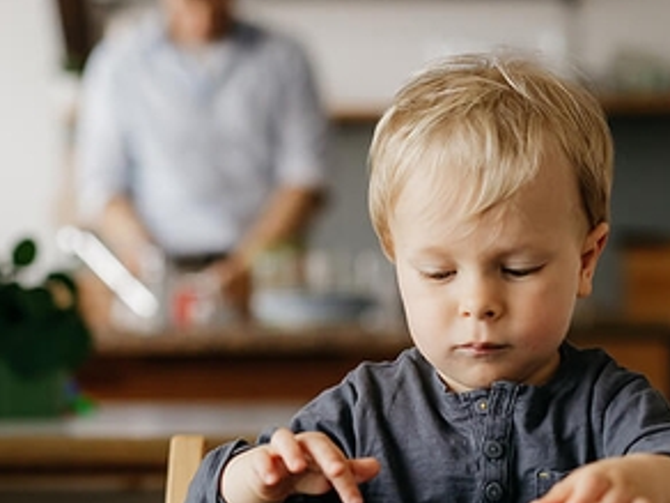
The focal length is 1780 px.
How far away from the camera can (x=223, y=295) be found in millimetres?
3724

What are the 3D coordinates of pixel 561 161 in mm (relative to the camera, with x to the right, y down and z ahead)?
(159, -63, 1254)

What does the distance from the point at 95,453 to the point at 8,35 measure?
4.10 m

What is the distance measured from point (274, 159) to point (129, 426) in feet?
6.61

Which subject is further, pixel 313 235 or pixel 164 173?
pixel 313 235

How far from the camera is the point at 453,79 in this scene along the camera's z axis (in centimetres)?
131

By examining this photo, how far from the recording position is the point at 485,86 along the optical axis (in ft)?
4.22

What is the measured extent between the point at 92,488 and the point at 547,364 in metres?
1.23

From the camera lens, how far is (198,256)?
4.10m

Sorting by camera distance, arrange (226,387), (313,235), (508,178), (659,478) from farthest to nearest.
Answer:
(313,235) > (226,387) > (508,178) > (659,478)

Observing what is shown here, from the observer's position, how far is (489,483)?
1252 mm

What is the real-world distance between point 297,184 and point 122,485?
192 cm

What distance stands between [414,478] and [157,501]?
1225mm

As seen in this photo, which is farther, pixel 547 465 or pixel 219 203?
pixel 219 203

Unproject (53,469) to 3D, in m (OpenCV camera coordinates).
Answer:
(-0.38, 0.30, 2.41)

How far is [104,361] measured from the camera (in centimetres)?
356

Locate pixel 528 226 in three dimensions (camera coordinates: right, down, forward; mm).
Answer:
(132, -17, 1218)

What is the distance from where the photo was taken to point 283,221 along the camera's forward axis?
4.16m

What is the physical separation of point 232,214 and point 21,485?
7.34 feet

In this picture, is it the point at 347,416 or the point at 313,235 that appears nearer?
the point at 347,416

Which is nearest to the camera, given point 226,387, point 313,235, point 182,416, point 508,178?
point 508,178

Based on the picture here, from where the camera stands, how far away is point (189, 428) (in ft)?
8.20

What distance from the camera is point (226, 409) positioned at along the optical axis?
2953 mm
